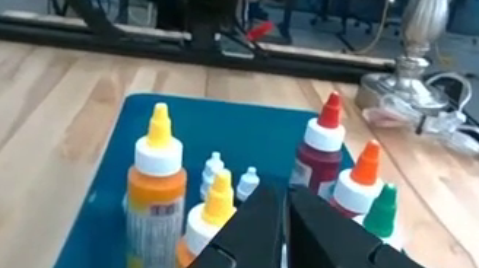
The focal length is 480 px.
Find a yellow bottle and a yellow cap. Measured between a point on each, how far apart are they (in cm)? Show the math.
Yellow bottle: pixel (155, 174), depth: about 26.9 cm
Yellow cap: pixel (158, 128), depth: about 26.9 cm
Difference across the image: about 2.6 cm
Depth difference = 26.9 - 26.9 = 0.0 cm
Total distance = sqrt(difference across the image^2 + depth difference^2) = sqrt(2.6^2 + 0.0^2) = 2.6 cm
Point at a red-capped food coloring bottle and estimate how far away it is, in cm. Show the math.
Position in the image: (317, 165)
Opposite edges: (303, 136), (341, 148)
Span in the image = sqrt((341 - 303)^2 + (148 - 136)^2) = 40 px
Physical span: about 2.7 cm
Distance from the camera = focal length * physical span / span in the image = 480 * 2.7 / 40 = 32.4 cm
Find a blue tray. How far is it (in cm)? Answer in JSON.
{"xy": [253, 133], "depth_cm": 44.7}
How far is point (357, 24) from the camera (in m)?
4.507
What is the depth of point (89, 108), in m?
0.537
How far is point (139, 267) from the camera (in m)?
0.296
